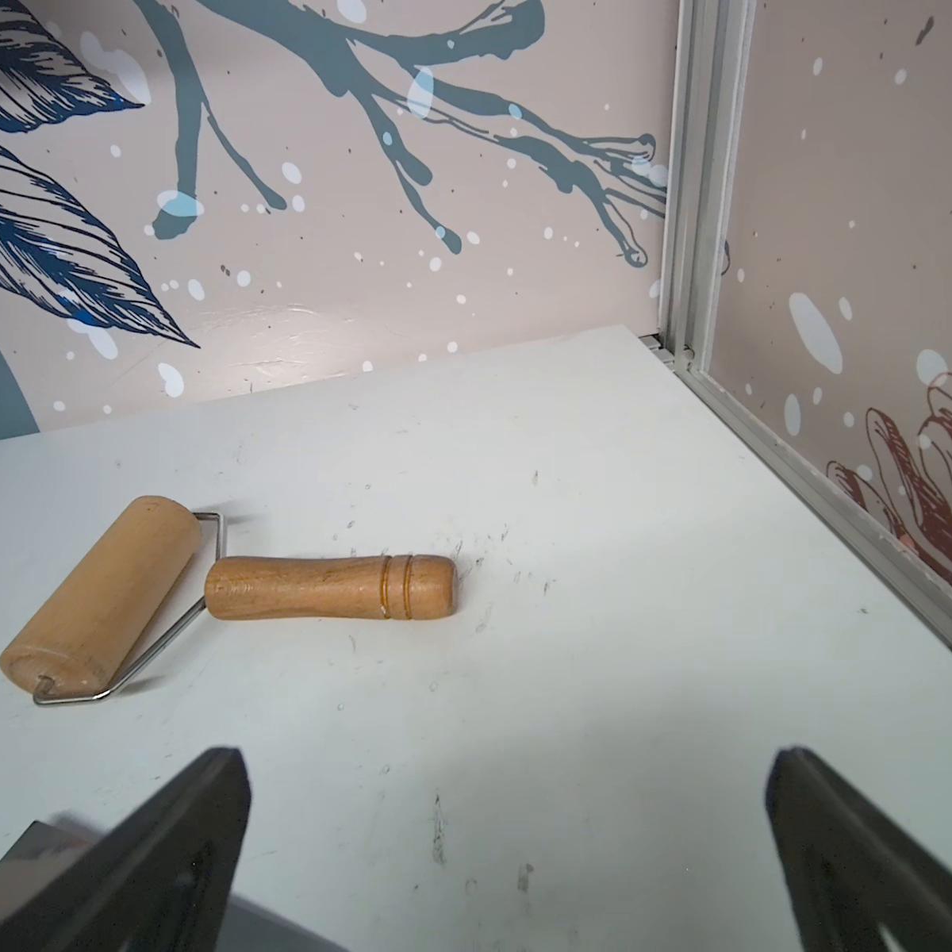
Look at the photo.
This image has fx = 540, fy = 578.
remaining stroke from the jaw tips to the metal scraper at (x=47, y=850):
5.3 centimeters
jaw alignment to the metal scraper at (x=47, y=850):
17.0 centimeters to the left, 11.6 centimeters down
the wooden rolling pin at (x=105, y=597) lateral side vs the fingertips:
left
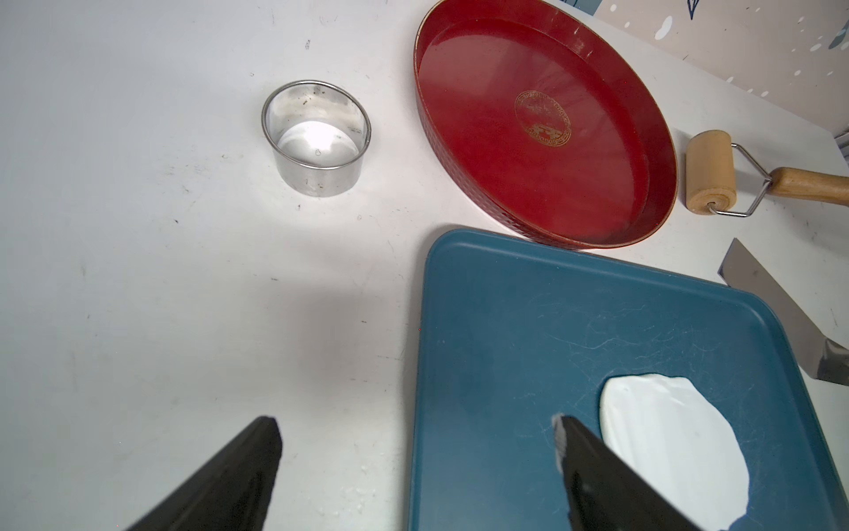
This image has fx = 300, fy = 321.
remaining stroke from the jaw tips to the blue tray at (x=506, y=322):
11.9 centimeters
the blue tray at (x=506, y=322) lateral side vs the fingertips:
right
